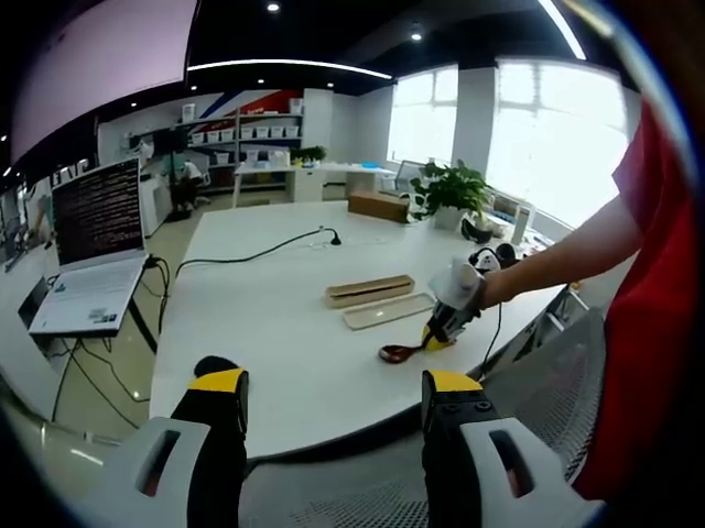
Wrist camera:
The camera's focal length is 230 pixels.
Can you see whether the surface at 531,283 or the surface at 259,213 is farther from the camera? In this photo, of the surface at 531,283 and the surface at 259,213, the more distant one is the surface at 259,213.
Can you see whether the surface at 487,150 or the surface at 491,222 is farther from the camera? In this photo, of the surface at 487,150 and the surface at 491,222, the more distant one is the surface at 487,150.
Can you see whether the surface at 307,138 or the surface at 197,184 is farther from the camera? In this photo, of the surface at 307,138 and the surface at 197,184, the more distant one is the surface at 307,138.
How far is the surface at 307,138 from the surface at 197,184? The actual distance between the surface at 307,138 and the surface at 197,184 is close to 287.7 cm.
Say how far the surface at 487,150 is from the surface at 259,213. The vector from the surface at 487,150 to the surface at 259,213 has a length of 276.5 cm.
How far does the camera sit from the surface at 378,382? The camera depth at the surface at 378,382 is 35.7 cm.
